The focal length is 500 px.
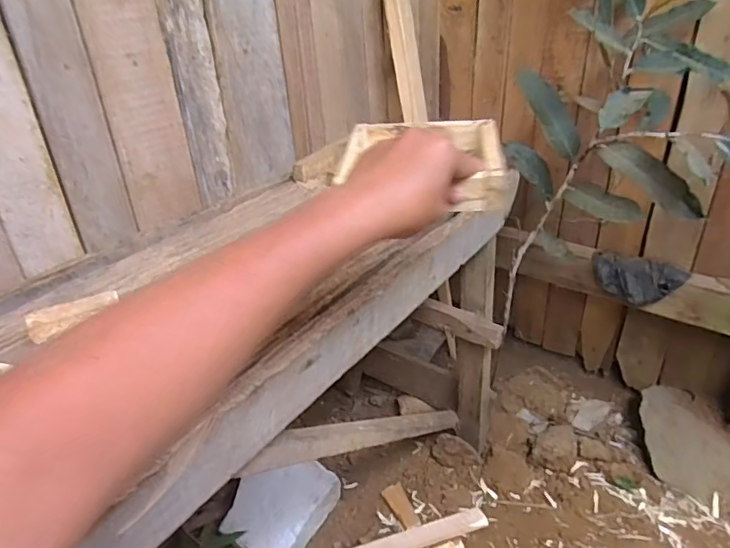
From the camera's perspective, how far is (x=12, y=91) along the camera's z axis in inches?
23.59

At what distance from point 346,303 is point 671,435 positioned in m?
0.896

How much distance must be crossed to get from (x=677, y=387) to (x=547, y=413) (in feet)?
1.003

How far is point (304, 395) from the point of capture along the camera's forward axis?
50.3 centimetres

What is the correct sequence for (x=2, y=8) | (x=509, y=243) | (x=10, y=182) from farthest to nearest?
(x=509, y=243), (x=10, y=182), (x=2, y=8)

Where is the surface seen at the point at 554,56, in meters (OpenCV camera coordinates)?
(0.385, -0.440, 1.020)

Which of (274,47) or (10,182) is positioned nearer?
(10,182)

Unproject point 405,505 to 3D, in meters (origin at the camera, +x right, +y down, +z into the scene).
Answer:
(0.080, 0.453, 0.988)

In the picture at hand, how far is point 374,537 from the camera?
0.917 meters

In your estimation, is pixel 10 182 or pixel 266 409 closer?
pixel 266 409

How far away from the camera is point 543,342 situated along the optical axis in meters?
1.386

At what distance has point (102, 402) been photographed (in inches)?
9.60

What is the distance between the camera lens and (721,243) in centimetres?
98.3

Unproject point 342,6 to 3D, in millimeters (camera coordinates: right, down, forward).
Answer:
(-45, -534, 1005)

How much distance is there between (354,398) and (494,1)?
96.8 centimetres

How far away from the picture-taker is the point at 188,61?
0.769 meters

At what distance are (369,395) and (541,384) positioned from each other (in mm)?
426

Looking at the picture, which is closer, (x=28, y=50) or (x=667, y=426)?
(x=28, y=50)

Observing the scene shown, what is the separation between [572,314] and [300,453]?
0.923 metres

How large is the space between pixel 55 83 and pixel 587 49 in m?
0.915

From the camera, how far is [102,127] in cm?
69.7

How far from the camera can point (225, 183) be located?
2.931ft

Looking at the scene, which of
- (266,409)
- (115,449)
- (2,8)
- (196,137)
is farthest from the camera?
(196,137)
